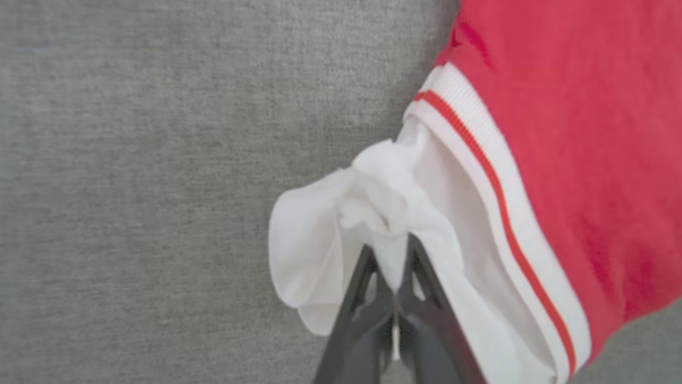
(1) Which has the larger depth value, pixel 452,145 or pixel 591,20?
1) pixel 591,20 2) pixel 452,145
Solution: 1
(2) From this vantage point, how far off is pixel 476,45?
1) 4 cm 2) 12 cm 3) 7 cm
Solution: 2
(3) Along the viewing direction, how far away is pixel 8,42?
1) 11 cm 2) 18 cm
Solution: 1
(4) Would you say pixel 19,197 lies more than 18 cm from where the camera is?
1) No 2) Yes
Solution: 1
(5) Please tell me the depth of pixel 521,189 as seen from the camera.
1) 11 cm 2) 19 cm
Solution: 1
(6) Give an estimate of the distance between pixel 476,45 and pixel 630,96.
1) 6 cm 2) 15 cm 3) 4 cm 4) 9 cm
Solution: 1
